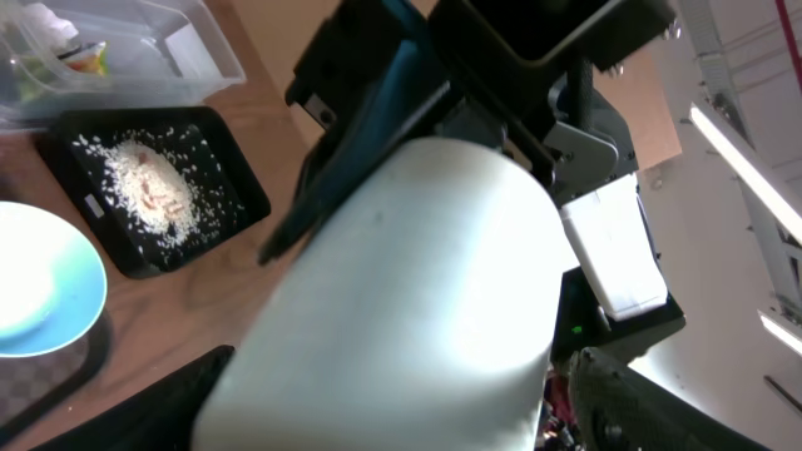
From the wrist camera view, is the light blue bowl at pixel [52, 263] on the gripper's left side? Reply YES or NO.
YES
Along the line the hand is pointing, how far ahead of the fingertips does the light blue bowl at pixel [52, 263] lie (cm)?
22 centimetres
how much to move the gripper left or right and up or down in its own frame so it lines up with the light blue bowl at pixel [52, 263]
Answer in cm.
30 centimetres to the left and 11 centimetres down
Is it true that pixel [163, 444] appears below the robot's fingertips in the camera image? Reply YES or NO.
YES
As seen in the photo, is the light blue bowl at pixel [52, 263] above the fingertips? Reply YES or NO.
YES
